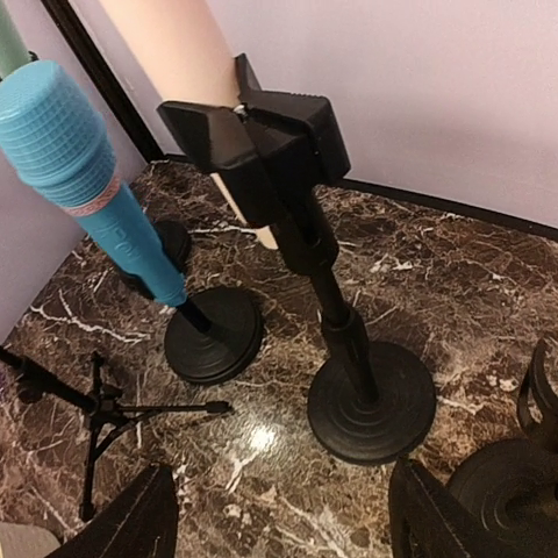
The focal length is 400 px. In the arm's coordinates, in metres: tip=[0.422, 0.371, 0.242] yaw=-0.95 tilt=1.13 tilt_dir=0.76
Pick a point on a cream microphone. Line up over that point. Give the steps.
Cream microphone: pixel (171, 40)
Where the gripper would land: (370, 521)
Offset right in the picture ≈ -0.017 m
Offset up in the picture ≈ 0.119 m
Picture right, in the arm's axes = (cos(yaw), sin(yaw)) = (cos(-0.95), sin(-0.95)) = (0.582, -0.813)
Picture up, in the arm's axes = (-sin(yaw), cos(yaw)) = (0.813, 0.582)
Move = offset right × picture right + offset up × picture up = -0.017 × (0.582, -0.813) + 0.119 × (0.813, 0.582) = (0.087, 0.083) m
New position = tip + move = (0.422, 0.371) + (0.087, 0.083) = (0.509, 0.454) m
Distance to move = √(0.087² + 0.083²) = 0.120 m
Lined up before the move (within 0.02 m)? 0.120 ≥ 0.02, so no
